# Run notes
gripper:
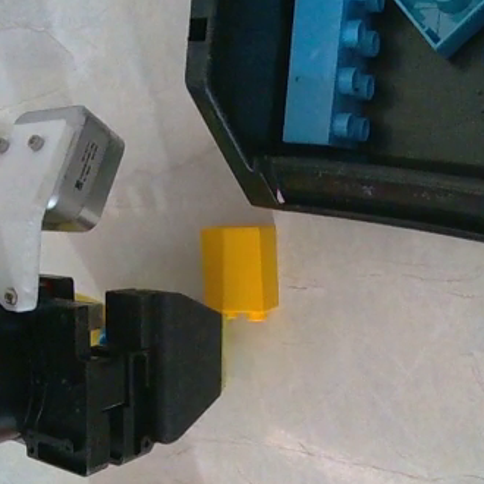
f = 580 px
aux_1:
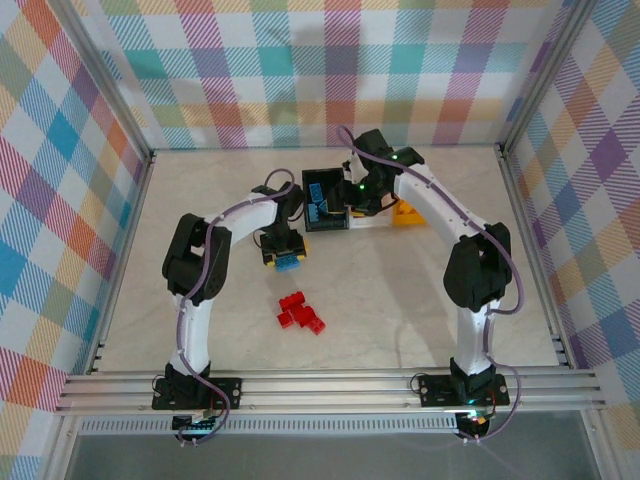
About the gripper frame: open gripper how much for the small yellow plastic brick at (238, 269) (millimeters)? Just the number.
35
